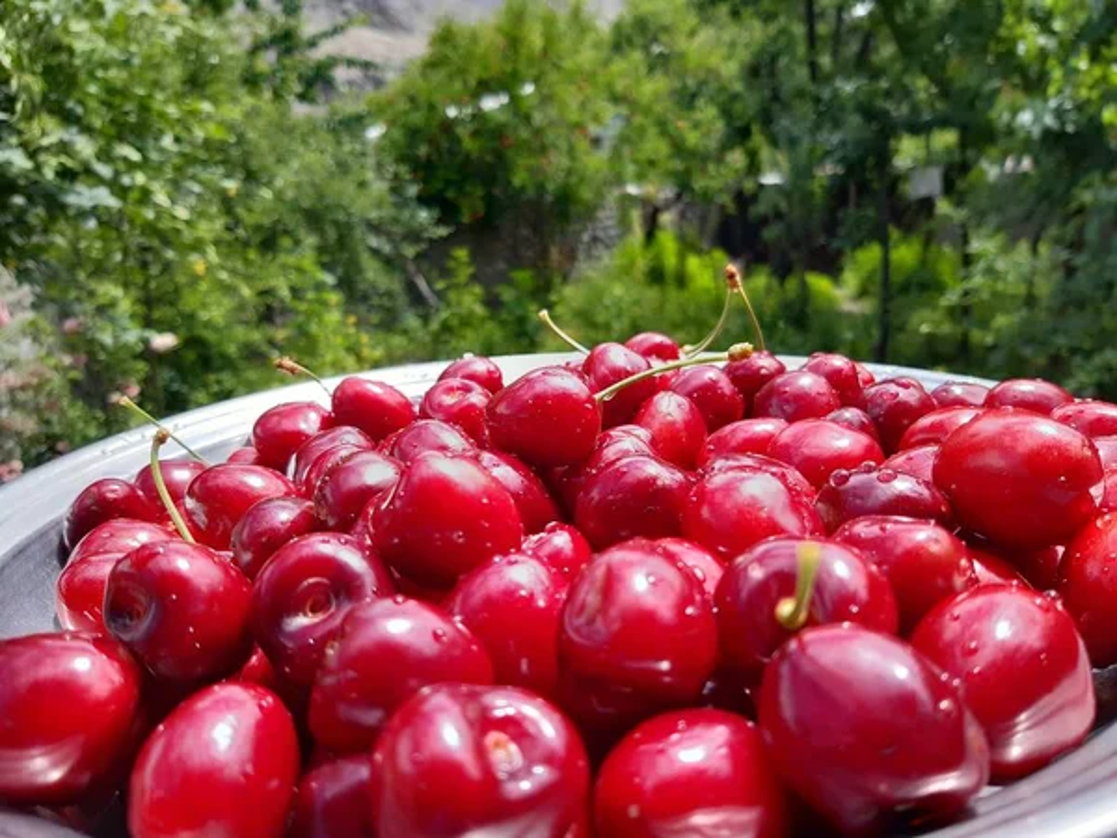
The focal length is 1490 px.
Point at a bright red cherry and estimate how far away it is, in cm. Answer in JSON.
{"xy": [1019, 477], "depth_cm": 22.0}
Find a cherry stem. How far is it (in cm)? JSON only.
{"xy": [162, 485], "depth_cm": 24.4}
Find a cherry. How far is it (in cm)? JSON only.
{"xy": [388, 667], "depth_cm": 18.9}
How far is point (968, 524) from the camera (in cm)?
22.9
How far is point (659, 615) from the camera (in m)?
0.19
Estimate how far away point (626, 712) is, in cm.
19.6
